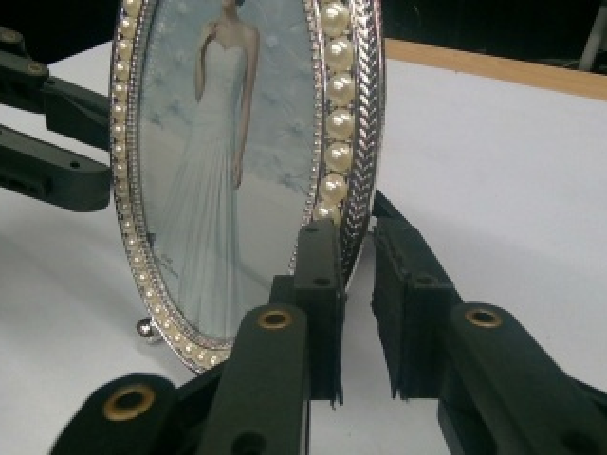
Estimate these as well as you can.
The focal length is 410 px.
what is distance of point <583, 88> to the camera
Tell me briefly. Around 35.4 centimeters.
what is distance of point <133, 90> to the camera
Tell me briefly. Around 17.0 centimeters.
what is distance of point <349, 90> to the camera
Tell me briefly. Around 9.5 centimeters.
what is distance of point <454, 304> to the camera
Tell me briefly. Around 7.4 centimeters.
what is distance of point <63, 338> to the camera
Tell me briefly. Around 19.7 centimeters.
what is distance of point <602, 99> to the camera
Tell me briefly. Around 33.7 centimeters.
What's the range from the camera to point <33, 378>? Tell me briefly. That's 18.3 centimeters.
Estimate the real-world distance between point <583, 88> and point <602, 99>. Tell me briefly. The distance is about 2.4 centimeters.
